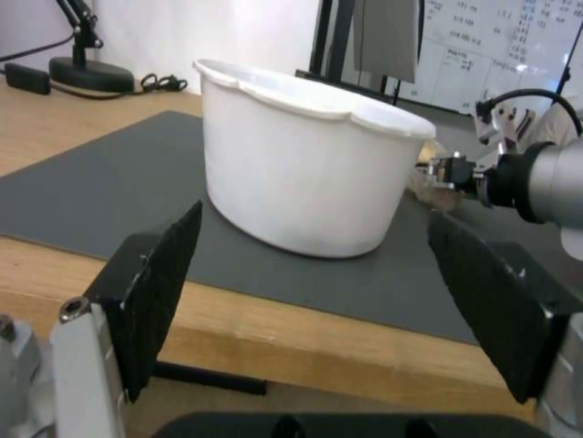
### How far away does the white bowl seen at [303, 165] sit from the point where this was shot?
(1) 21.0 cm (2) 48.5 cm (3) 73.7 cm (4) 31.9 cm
1

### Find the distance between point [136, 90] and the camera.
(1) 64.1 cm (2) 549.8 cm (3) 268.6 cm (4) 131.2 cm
1

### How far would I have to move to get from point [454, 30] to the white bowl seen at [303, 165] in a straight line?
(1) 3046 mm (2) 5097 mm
1

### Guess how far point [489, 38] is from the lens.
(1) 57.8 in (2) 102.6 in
2

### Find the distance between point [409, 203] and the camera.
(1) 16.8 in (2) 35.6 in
1

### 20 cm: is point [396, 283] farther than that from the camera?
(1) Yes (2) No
1

